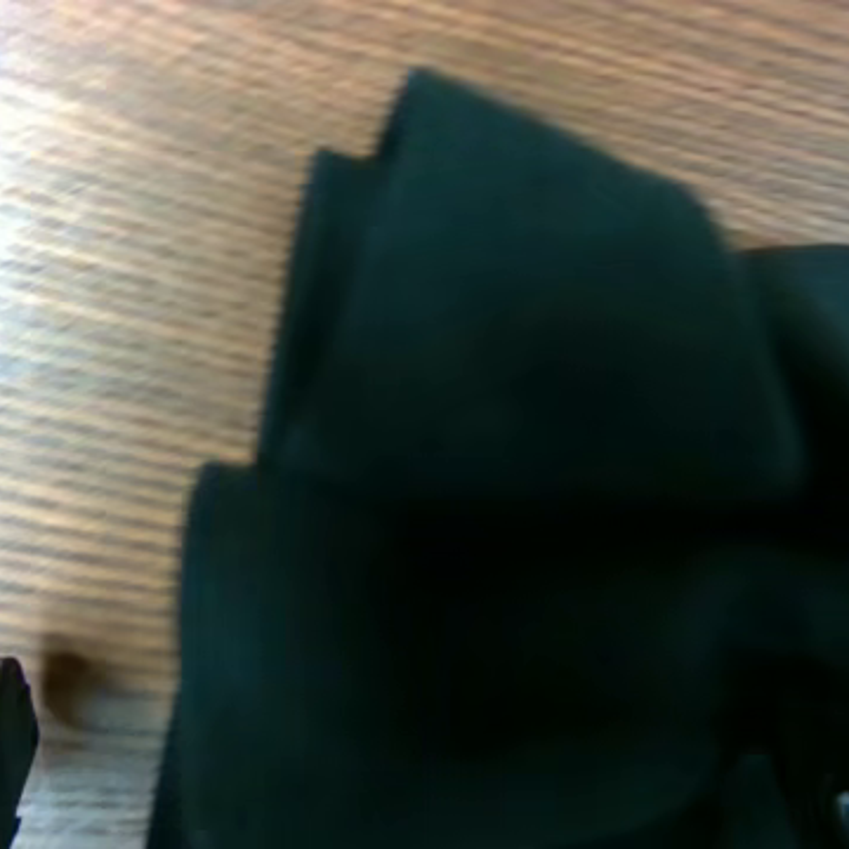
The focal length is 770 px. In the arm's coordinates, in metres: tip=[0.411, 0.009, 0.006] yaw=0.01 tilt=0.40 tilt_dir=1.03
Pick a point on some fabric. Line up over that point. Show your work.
Fabric: pixel (656, 458)
Going straight down, the gripper lands at: (379, 649)
Offset right in the picture: about 0.041 m
Offset up in the picture: about 0.028 m
Picture right, in the arm's axes = (cos(yaw), sin(yaw)) = (cos(0.01), sin(0.01)) = (1.000, 0.010)
Picture up, in the arm's axes = (-sin(yaw), cos(yaw)) = (-0.010, 1.000)
Move = offset right * picture right + offset up * picture up = 0.041 * (1.000, 0.010) + 0.028 * (-0.010, 1.000) = (0.041, 0.028) m
New position = tip + move = (0.411, 0.009) + (0.041, 0.028) = (0.452, 0.037) m
Distance to move = sqrt(0.041^2 + 0.028^2) = 0.050 m
Lined up before the move (within 0.02 m)? 0.050 >= 0.02, so no
